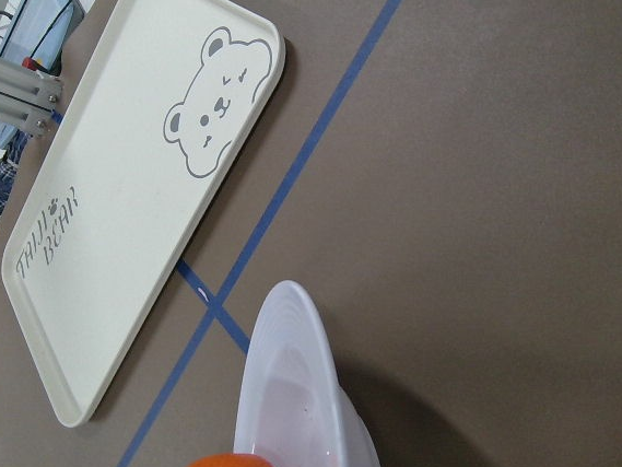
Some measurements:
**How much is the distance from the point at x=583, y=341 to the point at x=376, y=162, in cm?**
Best guess: 14.3 cm.

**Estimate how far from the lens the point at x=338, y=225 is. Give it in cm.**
It's roughly 30.6 cm from the lens.

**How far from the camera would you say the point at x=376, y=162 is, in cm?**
Its depth is about 29.8 cm.

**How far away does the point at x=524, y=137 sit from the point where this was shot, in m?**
I'd say 0.248 m.

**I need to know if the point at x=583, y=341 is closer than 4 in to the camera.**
no

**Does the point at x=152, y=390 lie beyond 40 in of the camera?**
no

